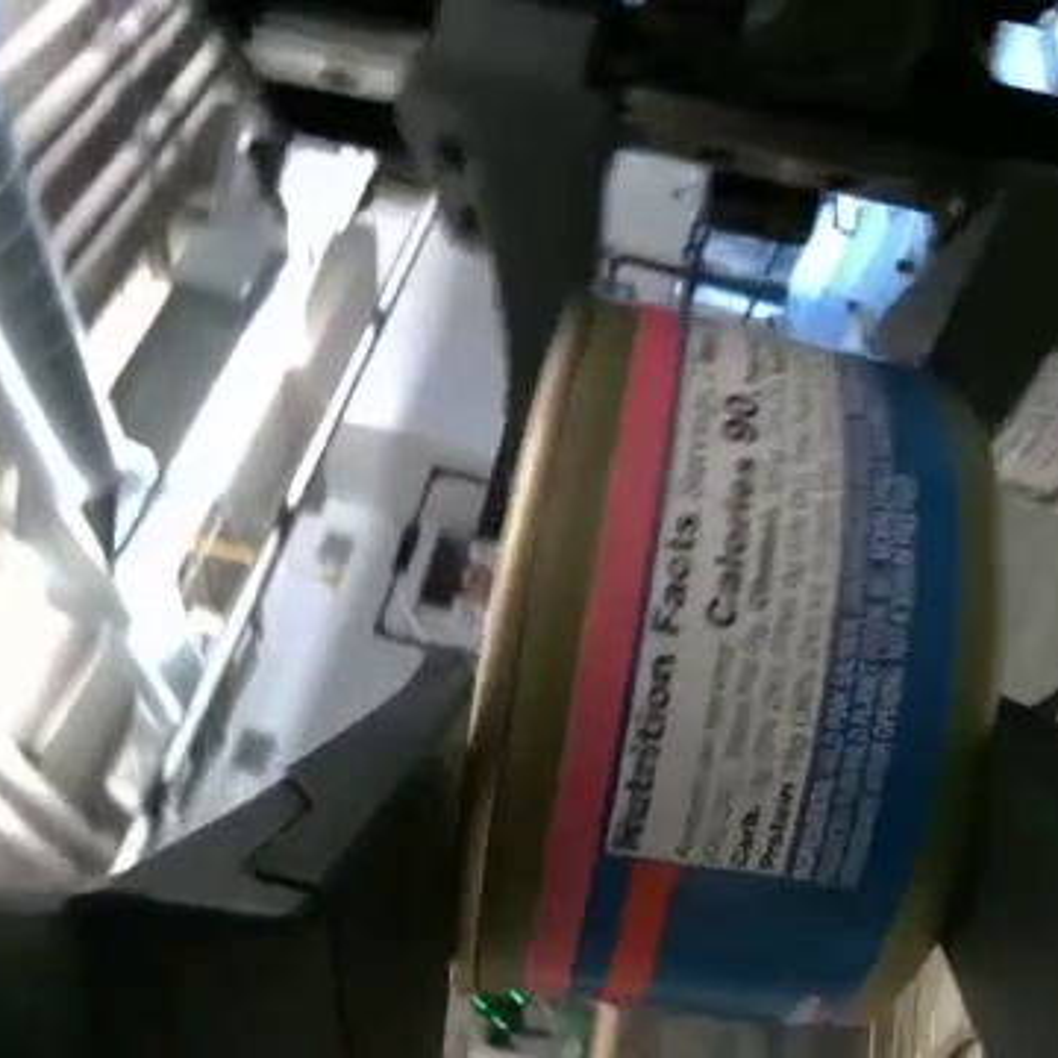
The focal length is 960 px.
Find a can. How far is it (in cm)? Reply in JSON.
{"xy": [739, 692], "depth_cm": 8.2}
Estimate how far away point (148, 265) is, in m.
3.357
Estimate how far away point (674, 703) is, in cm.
8.2
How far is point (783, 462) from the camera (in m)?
0.089
